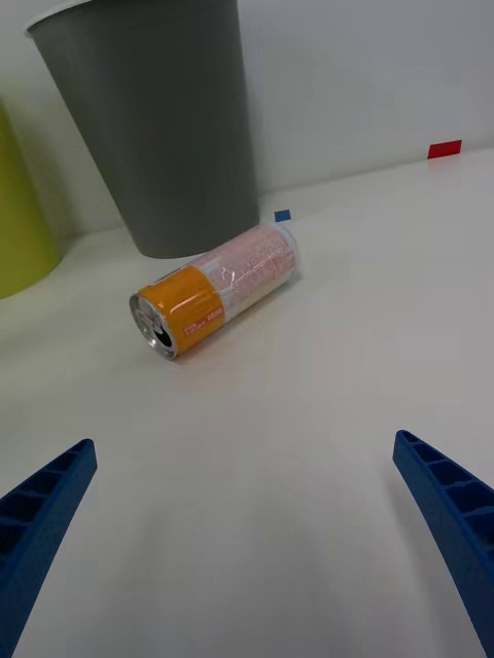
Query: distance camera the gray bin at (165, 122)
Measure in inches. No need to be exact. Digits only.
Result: 14
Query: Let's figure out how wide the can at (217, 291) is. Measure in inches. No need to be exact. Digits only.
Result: 2
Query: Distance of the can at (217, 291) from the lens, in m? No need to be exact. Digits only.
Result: 0.28
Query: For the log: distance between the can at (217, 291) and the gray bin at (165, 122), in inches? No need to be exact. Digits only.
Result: 7
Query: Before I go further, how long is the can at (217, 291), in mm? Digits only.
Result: 136
